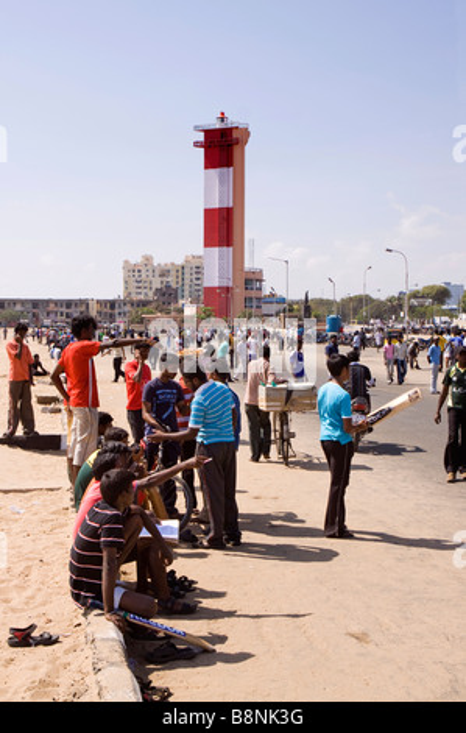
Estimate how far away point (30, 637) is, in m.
4.871
